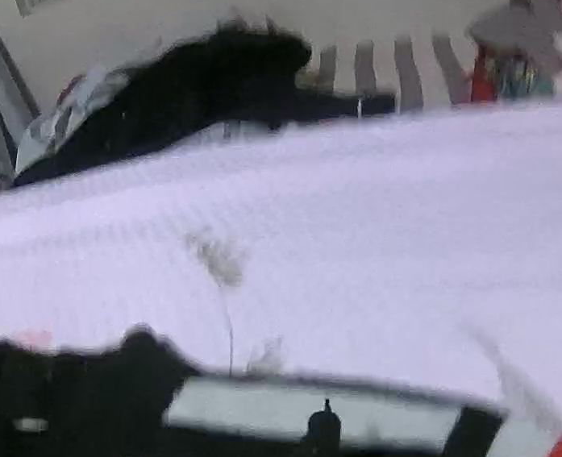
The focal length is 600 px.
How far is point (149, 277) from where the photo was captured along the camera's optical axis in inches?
12.56

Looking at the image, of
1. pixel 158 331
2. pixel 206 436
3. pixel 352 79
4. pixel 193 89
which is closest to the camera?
pixel 206 436

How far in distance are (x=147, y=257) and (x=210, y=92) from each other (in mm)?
854

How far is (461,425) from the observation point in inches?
7.15

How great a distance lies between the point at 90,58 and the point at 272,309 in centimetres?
171.7

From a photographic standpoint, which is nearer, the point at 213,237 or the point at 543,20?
the point at 213,237

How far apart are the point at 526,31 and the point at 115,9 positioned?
4.007ft

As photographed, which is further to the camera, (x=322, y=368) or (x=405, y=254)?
(x=405, y=254)

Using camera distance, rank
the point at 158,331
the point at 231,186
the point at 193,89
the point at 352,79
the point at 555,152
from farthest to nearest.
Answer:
the point at 352,79, the point at 193,89, the point at 231,186, the point at 555,152, the point at 158,331

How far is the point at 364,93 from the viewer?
4.096 ft

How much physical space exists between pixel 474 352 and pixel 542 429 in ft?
0.154

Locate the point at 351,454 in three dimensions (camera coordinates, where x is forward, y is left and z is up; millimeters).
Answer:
(185, -23, -74)

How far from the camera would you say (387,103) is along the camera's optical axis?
117.2cm

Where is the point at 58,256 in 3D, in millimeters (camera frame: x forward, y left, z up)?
(371, 144, -13)

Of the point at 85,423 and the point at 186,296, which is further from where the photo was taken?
the point at 186,296

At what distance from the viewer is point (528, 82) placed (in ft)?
2.896

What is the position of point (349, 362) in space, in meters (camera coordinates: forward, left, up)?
(0.228, -0.027, -0.052)

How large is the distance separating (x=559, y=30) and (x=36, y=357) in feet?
2.778

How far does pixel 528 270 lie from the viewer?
0.249 meters

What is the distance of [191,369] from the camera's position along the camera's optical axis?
24.1cm

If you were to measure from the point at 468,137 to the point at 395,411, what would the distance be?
22.0 centimetres

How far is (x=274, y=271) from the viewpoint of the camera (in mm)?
295

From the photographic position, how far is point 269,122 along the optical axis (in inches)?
42.06
